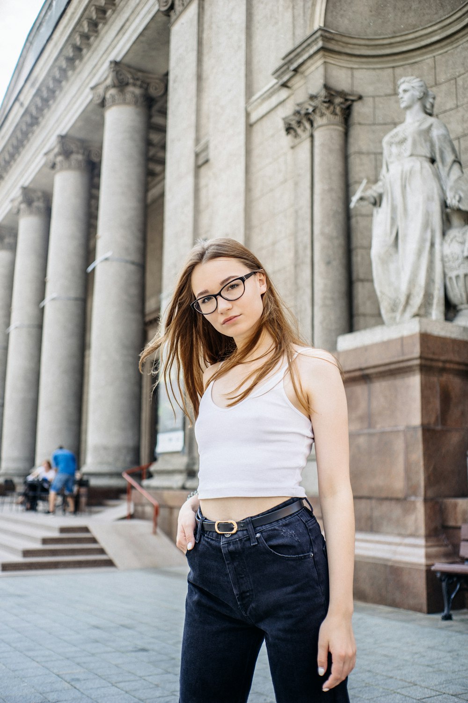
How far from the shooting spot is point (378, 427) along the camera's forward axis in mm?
7473

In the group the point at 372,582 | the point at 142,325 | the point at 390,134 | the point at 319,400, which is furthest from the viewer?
the point at 142,325

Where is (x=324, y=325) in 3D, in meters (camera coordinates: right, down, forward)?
(1.45, -0.42, 10.82)

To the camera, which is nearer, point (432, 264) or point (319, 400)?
point (319, 400)

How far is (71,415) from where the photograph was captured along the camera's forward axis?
2122cm

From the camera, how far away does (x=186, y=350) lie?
2.24m

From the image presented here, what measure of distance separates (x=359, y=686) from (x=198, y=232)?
11.6 meters

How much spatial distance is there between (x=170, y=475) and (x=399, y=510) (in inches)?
283

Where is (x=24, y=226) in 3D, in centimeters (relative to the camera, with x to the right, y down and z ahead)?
(-859, -510, 2750)

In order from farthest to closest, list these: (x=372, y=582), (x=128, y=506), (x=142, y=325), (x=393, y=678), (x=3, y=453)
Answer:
(x=3, y=453)
(x=142, y=325)
(x=128, y=506)
(x=372, y=582)
(x=393, y=678)

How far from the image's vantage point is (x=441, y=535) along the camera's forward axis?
688cm

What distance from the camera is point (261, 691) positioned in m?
4.12

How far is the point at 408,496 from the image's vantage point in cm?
700

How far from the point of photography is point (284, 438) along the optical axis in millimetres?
1760

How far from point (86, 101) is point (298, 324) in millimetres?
20339

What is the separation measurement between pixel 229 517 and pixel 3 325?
30.8 meters

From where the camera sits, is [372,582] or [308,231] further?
[308,231]

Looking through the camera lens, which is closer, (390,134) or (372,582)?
(372,582)

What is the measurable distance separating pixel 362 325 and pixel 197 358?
902cm

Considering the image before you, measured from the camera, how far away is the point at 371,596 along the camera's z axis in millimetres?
7098

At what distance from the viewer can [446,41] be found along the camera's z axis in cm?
1075

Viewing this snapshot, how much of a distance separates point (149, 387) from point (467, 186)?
1858 centimetres

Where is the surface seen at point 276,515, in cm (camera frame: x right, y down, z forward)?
(11, 42, 172)
